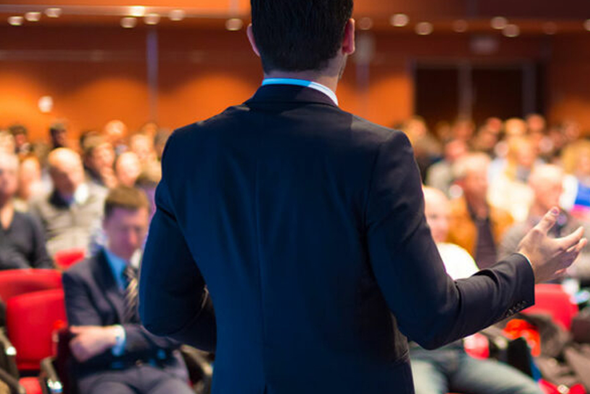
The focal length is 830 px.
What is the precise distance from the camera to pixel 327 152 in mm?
1291

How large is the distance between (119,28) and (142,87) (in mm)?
900

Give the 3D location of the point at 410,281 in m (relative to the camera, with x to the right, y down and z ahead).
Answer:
(0.17, 0.13, 1.25)

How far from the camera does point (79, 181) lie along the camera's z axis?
5768 millimetres

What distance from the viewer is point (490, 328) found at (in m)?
3.87

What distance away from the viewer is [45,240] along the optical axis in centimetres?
506

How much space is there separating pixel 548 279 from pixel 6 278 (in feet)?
10.3

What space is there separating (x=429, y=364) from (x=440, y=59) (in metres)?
10.8

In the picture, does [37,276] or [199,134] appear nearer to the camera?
[199,134]

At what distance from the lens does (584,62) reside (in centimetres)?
1415

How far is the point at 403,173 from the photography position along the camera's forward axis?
1.28 metres

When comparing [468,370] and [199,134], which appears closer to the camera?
[199,134]

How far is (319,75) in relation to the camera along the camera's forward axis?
1368mm

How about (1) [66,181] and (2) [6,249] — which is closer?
(2) [6,249]

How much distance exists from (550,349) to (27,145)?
18.8ft

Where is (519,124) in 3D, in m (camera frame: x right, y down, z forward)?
(2.72, -0.88, 10.05)

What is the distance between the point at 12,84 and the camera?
11.6 meters

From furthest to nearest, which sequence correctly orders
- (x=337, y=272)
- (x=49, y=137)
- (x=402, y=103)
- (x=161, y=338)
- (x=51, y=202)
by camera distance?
(x=402, y=103), (x=49, y=137), (x=51, y=202), (x=161, y=338), (x=337, y=272)

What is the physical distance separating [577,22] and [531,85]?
3.62 metres

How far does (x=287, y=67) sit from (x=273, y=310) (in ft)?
1.30

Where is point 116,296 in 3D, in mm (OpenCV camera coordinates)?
(-701, 389, 3262)

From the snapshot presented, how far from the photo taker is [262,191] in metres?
1.32

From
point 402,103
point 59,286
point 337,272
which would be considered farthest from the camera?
point 402,103
